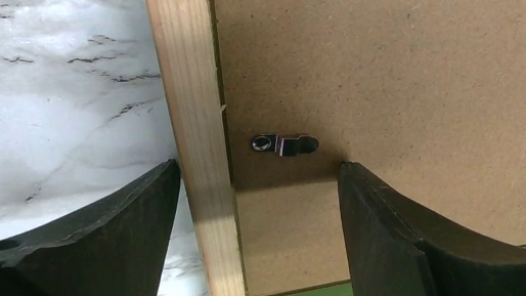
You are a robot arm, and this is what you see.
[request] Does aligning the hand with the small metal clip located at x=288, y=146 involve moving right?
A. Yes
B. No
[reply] A.
